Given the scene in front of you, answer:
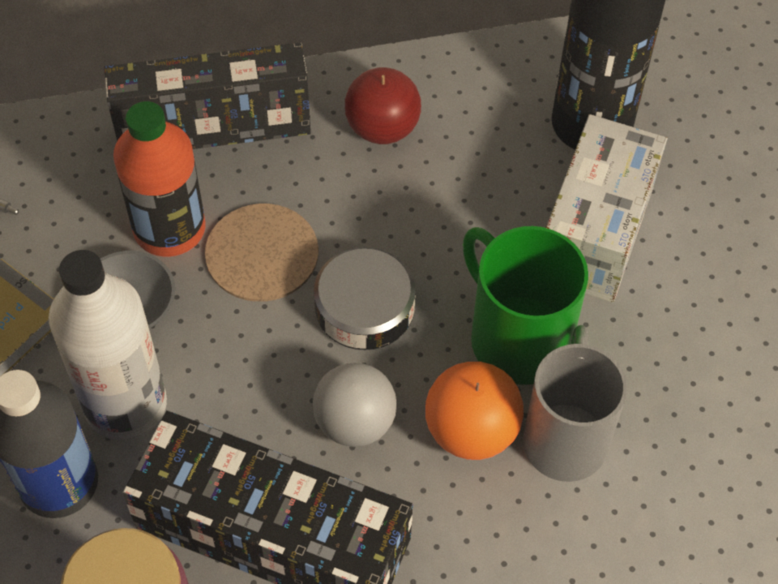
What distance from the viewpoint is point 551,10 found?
1.97m

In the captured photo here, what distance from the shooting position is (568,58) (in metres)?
1.25

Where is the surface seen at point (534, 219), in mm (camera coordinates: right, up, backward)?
(129, 64, -1291)

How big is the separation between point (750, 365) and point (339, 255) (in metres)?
0.36

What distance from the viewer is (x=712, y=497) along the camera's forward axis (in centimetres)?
115.7

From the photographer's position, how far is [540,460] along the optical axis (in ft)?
3.78

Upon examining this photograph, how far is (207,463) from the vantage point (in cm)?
108.9

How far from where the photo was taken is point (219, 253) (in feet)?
4.15

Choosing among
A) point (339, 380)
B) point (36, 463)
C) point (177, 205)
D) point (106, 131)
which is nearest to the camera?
point (36, 463)

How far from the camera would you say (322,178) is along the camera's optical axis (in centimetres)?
131.2

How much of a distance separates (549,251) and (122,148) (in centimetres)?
35.4

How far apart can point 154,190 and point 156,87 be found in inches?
4.76

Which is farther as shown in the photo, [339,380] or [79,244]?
[79,244]

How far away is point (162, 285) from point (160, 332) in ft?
0.13

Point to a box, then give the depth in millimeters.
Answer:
[264,509], 1070 millimeters

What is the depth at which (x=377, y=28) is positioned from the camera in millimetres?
1922

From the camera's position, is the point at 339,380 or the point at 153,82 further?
the point at 153,82

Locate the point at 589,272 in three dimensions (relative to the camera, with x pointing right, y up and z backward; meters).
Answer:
(0.169, 0.016, -1.222)
